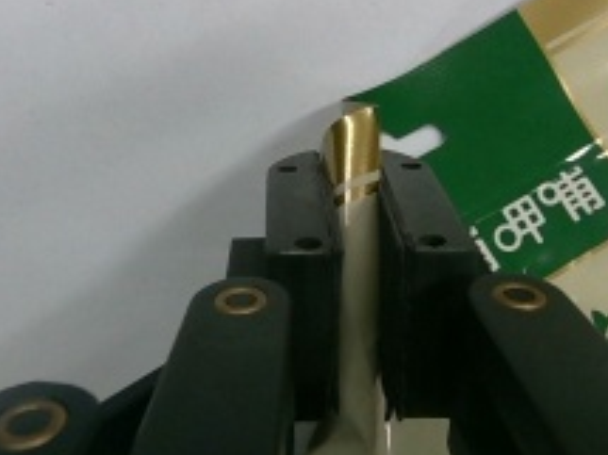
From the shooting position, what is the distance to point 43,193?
10.4 cm

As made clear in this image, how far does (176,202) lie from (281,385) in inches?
2.09

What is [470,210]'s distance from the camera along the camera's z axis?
0.104 m

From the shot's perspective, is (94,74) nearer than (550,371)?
No

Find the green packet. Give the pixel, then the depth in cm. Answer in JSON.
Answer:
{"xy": [558, 216], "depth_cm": 10.4}

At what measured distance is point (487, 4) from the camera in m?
0.129

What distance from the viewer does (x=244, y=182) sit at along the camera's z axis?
0.110 meters

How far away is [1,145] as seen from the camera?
0.345 ft

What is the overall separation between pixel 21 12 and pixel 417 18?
0.250 ft

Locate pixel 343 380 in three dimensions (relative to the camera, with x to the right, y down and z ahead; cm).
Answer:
(0.6, 2.2, 8.9)

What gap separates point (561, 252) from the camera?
10.3cm

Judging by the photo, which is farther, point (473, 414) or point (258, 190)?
point (258, 190)

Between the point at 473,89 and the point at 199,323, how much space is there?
67 mm

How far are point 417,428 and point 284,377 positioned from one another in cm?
3.7

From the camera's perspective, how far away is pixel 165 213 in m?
0.106

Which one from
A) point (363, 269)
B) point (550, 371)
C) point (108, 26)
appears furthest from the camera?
point (108, 26)

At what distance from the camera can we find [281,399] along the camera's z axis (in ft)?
0.198

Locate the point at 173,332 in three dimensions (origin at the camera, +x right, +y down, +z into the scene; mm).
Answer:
(-21, 17, 101)
